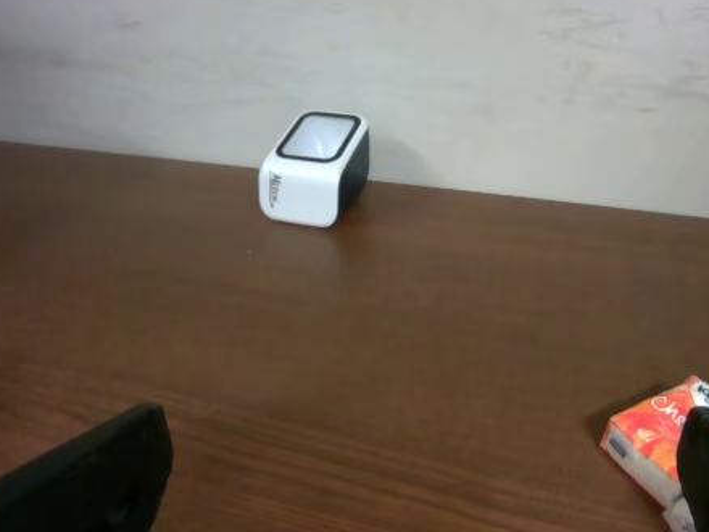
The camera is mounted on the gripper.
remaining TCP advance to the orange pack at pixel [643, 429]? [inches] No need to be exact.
Looks like 6 inches.
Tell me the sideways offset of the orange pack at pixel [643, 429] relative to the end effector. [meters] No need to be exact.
0.12 meters right, approximately.
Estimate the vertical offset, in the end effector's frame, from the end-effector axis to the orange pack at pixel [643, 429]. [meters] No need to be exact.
Move 0.14 meters down.
